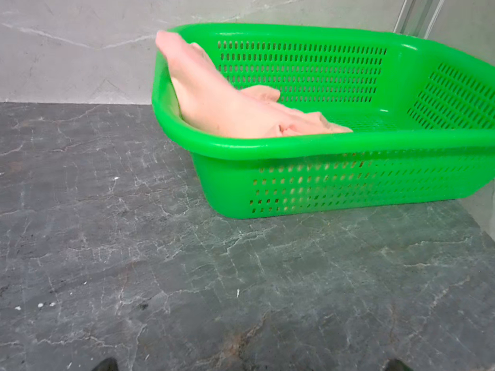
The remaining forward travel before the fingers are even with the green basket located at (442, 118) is 30.0 cm.
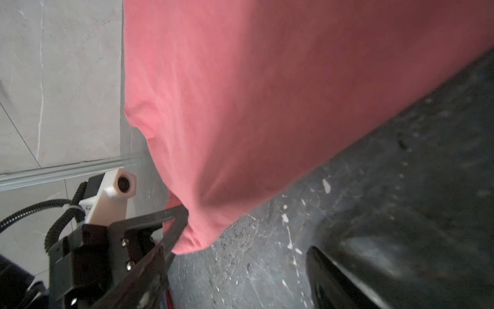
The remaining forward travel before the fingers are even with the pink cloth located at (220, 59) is 5.2 cm.
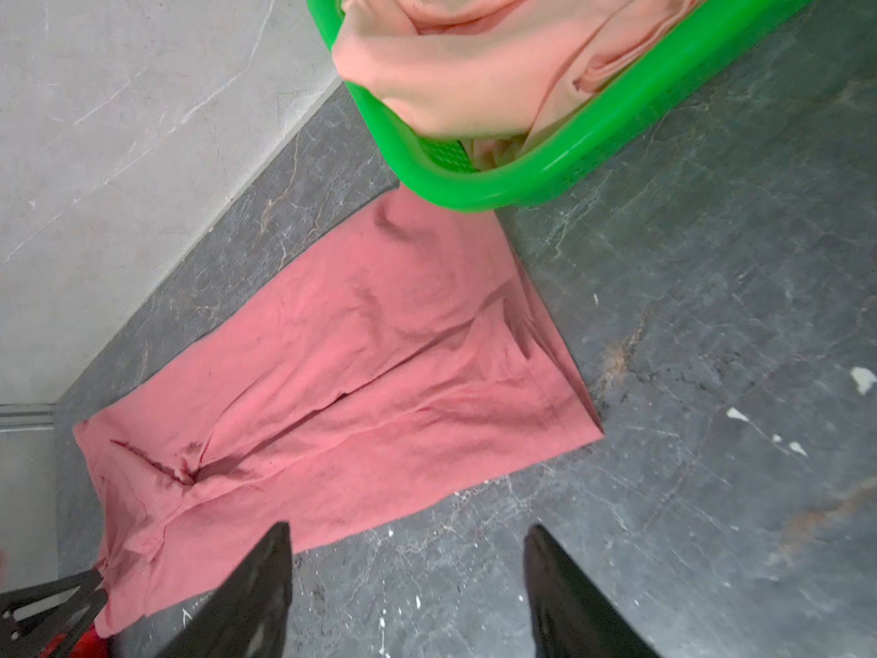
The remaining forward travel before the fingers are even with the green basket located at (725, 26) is 9.2 cm.
